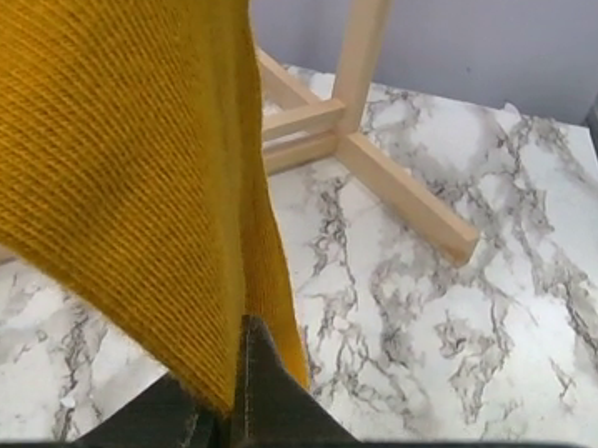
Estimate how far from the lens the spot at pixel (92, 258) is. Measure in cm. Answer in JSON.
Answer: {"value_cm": 8}
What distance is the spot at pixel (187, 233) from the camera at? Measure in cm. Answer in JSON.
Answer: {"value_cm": 9}
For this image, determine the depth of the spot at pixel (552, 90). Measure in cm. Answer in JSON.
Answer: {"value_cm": 62}
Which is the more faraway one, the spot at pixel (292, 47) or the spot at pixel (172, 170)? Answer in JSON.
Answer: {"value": "spot at pixel (292, 47)"}
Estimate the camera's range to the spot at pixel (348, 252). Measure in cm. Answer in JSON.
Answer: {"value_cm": 42}
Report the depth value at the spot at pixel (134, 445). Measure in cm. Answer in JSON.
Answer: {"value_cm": 8}
